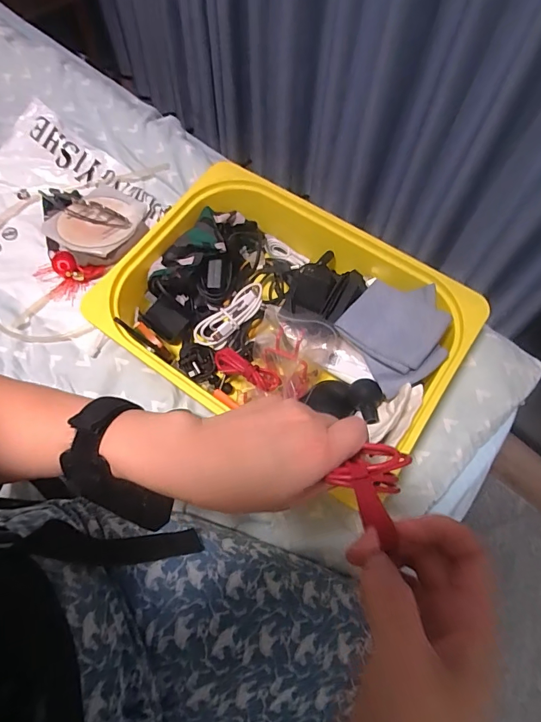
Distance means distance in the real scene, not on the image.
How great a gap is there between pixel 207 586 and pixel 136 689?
92 mm

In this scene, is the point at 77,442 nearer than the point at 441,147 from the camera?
Yes

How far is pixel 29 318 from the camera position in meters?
0.598

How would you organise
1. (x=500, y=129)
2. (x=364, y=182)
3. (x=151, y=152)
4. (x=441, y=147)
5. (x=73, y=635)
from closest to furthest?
(x=73, y=635), (x=151, y=152), (x=500, y=129), (x=441, y=147), (x=364, y=182)

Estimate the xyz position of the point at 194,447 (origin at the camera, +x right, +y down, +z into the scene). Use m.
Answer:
(-0.047, 0.052, 0.256)

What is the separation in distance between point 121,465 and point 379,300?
0.376 metres

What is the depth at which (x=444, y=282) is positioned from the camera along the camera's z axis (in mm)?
527

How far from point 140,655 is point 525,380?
54.5 centimetres

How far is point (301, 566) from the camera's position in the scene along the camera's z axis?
0.457 m

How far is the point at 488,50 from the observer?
2.626ft

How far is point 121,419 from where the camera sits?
27.5cm

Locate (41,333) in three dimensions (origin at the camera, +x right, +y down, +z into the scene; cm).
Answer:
(-32.2, -3.9, 59.1)

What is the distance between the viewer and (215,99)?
1550mm

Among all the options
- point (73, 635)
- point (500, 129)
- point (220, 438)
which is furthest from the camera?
point (500, 129)

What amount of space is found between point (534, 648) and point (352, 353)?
894 mm

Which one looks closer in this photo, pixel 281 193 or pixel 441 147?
pixel 281 193

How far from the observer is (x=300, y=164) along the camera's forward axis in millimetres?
1504

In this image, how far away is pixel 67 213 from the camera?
0.654m

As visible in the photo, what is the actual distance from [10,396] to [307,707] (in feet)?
1.280

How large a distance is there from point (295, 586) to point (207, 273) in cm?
40.6

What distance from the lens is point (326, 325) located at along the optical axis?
0.515 metres

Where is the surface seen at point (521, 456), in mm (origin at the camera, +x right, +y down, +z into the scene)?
(688, 262, 1155)

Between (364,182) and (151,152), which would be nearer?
(151,152)
